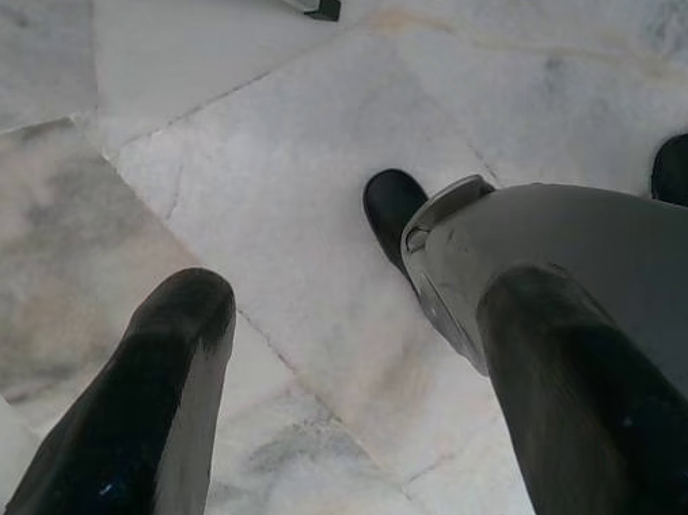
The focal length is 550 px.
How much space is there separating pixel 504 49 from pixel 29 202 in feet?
1.78

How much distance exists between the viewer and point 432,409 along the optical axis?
24.44 inches

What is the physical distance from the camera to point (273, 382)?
61.5 centimetres

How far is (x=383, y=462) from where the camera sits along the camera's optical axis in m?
0.63

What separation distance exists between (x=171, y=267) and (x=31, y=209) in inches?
6.68

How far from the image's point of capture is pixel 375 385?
0.62 meters

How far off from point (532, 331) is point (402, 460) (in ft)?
1.94

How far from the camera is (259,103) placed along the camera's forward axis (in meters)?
0.58

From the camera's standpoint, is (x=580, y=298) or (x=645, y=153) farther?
(x=645, y=153)

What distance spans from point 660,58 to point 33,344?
760 mm

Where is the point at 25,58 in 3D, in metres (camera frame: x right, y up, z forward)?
(-0.342, 0.213, 0.561)

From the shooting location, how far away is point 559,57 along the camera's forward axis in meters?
0.58

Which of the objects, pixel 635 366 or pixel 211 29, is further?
pixel 211 29

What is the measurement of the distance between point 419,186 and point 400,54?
13.9cm

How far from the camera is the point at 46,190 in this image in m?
0.58

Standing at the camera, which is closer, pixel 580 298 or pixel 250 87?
pixel 580 298

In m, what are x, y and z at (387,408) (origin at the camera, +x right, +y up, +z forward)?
(0.049, -0.175, 0.620)

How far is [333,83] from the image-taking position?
57.7cm

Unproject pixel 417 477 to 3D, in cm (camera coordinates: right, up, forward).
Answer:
(8.5, -26.0, 63.1)

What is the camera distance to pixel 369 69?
577mm

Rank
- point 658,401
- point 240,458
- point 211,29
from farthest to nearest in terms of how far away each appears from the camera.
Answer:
point 240,458
point 211,29
point 658,401

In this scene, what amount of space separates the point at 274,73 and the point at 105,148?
20.2cm

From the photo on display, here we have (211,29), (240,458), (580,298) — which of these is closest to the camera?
(580,298)
